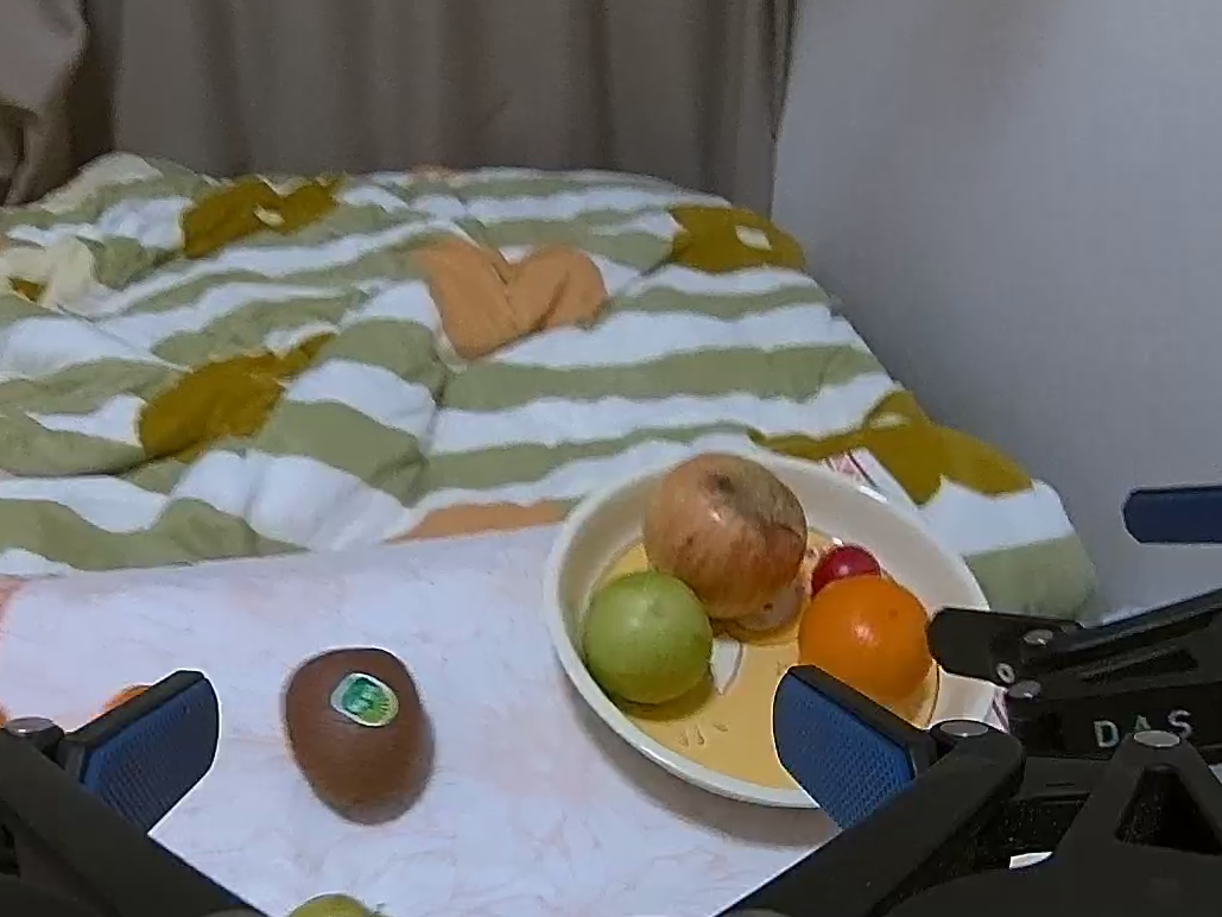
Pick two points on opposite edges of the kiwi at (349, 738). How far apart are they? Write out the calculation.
Real size ≈ 5.0 cm
Edges: (293, 757), (424, 713)
Size in pixels = sqrt((424 - 293)^2 + (757 - 713)^2) = 138 px
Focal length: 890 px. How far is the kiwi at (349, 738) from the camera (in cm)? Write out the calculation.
Depth = focal length * real size / size in pixels = 890 * 5.0 / 138 = 32.2 cm
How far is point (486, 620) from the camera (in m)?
0.389
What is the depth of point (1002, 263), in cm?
87.1
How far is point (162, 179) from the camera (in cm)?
122.0
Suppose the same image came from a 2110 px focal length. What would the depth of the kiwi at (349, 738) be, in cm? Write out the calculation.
Depth = focal length * real size / size in pixels = 2110 * 5.0 / 138 = 76.4 cm
